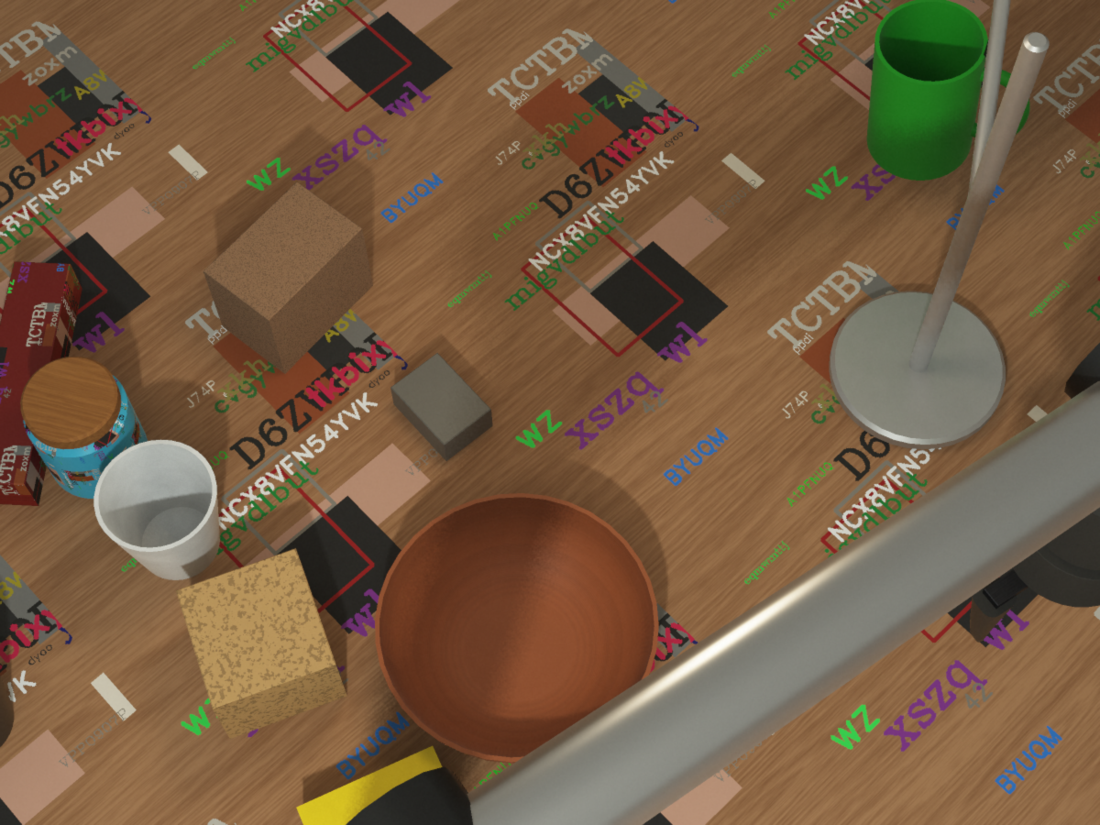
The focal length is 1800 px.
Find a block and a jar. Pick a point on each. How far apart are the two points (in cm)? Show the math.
Block: pixel (442, 406), depth ≈ 130.3 cm
Jar: pixel (78, 421), depth ≈ 122.6 cm
Gap across the image ≈ 24.4 cm
Depth gap = 130.3 - 122.6 = 7.7 cm
Straight-line distance = √(gap across the image² + depth gap²) = √(24.4² + 7.7²) = 25.6 cm
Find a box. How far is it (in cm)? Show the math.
Pixel: (290, 277)
Edge pixels: (233, 334), (347, 218)
Span in pixels = √((347 - 233)² + (334 - 218)²) = 163 px
True span ≈ 12.6 cm
Depth = focal length · true span / span in pixels = 1800 · 12.6 / 163 = 139.1 cm
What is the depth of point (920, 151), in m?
1.29
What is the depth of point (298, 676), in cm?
117.1
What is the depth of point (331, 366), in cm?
135.2
